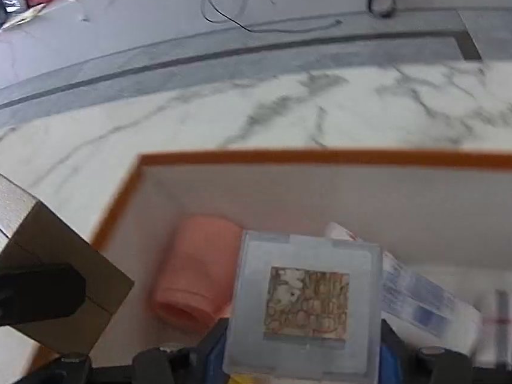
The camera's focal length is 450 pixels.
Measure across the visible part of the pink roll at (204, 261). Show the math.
Physical size ~ 8.4 cm
Edges: (179, 327), (221, 217)
Apparent size = sqrt((221 - 179)**2 + (327 - 217)**2) = 118 px
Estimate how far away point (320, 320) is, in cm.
12.0
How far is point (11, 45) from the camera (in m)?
1.720
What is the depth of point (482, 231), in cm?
28.7
